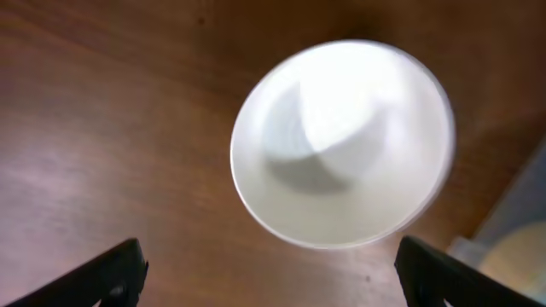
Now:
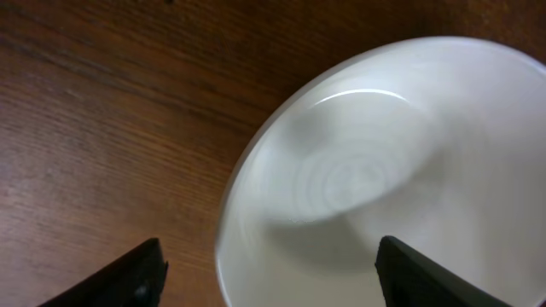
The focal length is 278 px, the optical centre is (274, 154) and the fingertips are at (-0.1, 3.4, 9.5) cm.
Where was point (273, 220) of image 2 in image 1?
[272, 158]
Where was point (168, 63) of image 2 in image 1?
[199, 61]
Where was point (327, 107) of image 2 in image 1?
[302, 82]
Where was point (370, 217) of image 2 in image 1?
[337, 156]
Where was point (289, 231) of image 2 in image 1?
[282, 166]
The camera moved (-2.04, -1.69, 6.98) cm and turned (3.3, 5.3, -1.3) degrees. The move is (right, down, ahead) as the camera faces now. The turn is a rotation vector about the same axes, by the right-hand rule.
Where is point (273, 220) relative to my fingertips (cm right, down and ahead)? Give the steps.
Match in image 1: (272, 158)
Lens distortion: small
Corrected for the turn = (272, 158) rotated by (-3.3, -5.3, 1.3) degrees = (246, 174)
Parallax in y = 174 - 220 = -46 px
Pixels from centre = 174 - 154 = 20 px
Depth = (focal length · move down - pixels from centre · move ahead) / parallax = (278 · (-1.69) - 20 · 6.98) / (-46) = (-469.82 - 139.6) / (-46) = -609.42 / (-46) = 13.2 cm
Right of the camera = (x - centre x) · depth / focal length = (273 - 274) · 13.2 / 278 = 0.0 cm
Down from the camera = (y - centre y) · depth / focal length = (220 - 154) · 13.2 / 278 = 3.1 cm
From the fingertips = (right, down, depth) - fingertips = (0.0, 3.1, 13.2) - (-0.1, 3.4, 9.5) = (0.1, -0.3, 3.7) cm
Would closing now pinch that exact spot? no
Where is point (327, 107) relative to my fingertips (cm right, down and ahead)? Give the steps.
Match in image 1: (302, 82)
Lens distortion: small
Corrected for the turn = (302, 82) rotated by (-3.3, -5.3, 1.3) degrees = (277, 100)
Parallax in x = 277 - 327 = -50 px
Pixels from centre = 277 - 274 = 3 px
Depth = (focal length · move right - pixels from centre · move ahead) / parallax = (278 · (-2.04) - 3 · 6.98) / (-50) = (-567.12 - 20.94) / (-50) = -588.06 / (-50) = 11.8 cm
Right of the camera = (x - centre x) · depth / focal length = (327 - 274) · 11.8 / 278 = 2.2 cm
Down from the camera = (y - centre y) · depth / focal length = (107 - 154) · 11.8 / 278 = -2.0 cm
From the fingertips = (right, down, depth) - fingertips = (2.2, -2.0, 11.8) - (-0.1, 3.4, 9.5) = (2.3, -5.4, 2.3) cm
Would closing now pinch that exact spot? no
